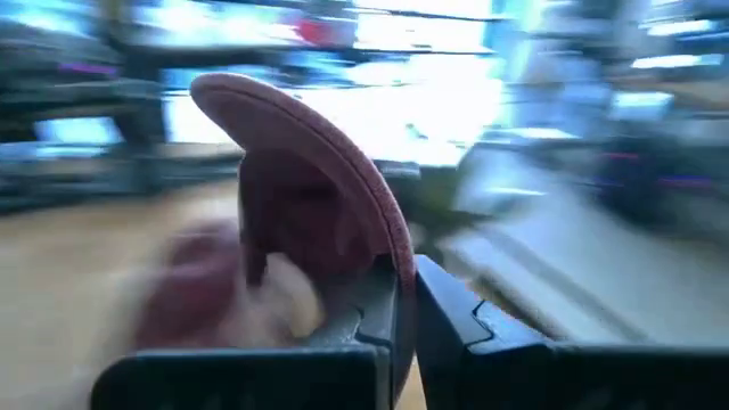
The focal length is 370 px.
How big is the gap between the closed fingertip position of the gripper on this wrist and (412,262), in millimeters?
15

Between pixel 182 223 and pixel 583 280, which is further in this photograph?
pixel 583 280

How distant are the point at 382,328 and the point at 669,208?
3116mm

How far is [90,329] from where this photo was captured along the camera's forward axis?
0.398m

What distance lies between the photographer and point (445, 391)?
7.0 cm

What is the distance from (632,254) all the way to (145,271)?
240.4cm

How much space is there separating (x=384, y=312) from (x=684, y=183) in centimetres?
309.0

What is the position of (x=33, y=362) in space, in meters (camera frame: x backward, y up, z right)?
(-0.360, -0.155, -0.333)

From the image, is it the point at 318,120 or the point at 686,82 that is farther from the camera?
the point at 686,82

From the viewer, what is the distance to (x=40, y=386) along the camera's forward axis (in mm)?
342

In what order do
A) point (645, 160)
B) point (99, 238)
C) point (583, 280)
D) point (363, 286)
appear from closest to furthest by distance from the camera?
point (363, 286)
point (99, 238)
point (583, 280)
point (645, 160)

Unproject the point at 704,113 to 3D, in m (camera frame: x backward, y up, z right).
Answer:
(-2.269, 0.574, 2.067)

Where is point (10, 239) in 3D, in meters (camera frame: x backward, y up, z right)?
(-0.494, -0.046, -0.489)

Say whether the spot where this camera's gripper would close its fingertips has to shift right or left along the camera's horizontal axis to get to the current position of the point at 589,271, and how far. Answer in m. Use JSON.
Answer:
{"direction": "right", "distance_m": 1.117}

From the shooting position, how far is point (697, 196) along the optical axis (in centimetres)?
234.9

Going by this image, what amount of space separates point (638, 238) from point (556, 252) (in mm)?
662

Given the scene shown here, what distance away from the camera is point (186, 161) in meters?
0.727

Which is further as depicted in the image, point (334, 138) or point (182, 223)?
point (182, 223)

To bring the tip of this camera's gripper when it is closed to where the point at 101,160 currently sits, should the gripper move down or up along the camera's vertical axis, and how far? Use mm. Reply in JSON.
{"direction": "up", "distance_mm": 102}

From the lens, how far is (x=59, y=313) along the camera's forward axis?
409mm

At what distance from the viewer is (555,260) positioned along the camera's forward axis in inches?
76.76

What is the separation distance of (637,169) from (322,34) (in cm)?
238.7

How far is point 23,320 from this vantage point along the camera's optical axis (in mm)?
396

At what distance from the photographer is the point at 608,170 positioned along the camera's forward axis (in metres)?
2.679

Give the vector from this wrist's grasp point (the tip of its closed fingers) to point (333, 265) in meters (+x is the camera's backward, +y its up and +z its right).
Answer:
(-0.045, -0.007, -0.027)

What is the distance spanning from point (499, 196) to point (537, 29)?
1432 mm

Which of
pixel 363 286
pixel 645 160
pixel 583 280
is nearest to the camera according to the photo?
pixel 363 286
